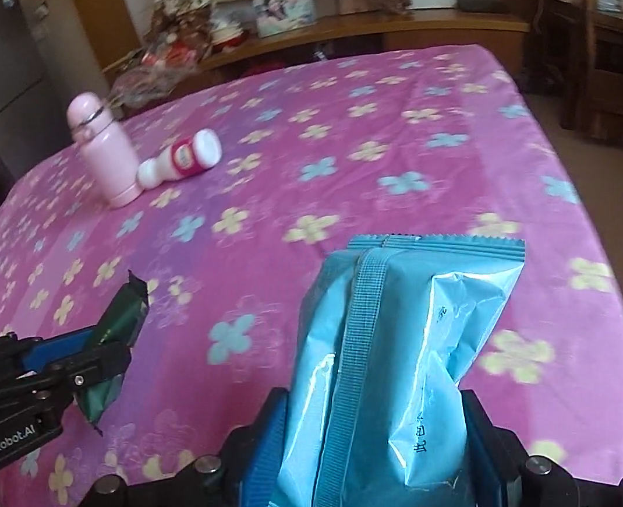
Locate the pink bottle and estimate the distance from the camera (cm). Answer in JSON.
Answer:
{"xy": [103, 158], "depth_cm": 40.0}

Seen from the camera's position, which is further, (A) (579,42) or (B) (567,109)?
(B) (567,109)

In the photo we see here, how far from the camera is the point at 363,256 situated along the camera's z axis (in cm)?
11.7

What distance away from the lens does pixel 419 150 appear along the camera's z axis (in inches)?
13.64

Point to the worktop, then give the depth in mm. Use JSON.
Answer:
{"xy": [420, 151], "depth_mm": 344}

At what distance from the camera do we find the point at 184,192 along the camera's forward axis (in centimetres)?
41.5

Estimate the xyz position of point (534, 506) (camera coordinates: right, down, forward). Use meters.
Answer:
(0.044, 0.052, 0.049)

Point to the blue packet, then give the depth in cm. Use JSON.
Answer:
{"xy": [396, 373], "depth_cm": 9.3}

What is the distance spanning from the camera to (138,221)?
15.98 inches

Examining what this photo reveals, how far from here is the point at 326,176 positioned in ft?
1.153

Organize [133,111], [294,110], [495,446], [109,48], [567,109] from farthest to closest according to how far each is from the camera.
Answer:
[109,48]
[133,111]
[567,109]
[294,110]
[495,446]

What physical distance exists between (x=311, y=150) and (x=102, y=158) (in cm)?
27.3

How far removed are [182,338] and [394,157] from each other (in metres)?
0.258

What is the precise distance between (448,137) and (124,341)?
1.147 ft

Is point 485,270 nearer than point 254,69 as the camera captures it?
Yes

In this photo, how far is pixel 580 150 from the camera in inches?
38.52

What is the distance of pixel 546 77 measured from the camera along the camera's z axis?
4.058 feet

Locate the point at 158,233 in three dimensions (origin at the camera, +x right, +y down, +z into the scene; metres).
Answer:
(-0.170, -0.026, 0.371)

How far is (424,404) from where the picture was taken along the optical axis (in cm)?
8.9

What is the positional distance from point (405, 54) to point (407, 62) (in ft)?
0.184

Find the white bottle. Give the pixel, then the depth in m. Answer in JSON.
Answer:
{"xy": [182, 159], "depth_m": 0.408}

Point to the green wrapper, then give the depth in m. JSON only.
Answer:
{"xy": [120, 324], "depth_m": 0.173}
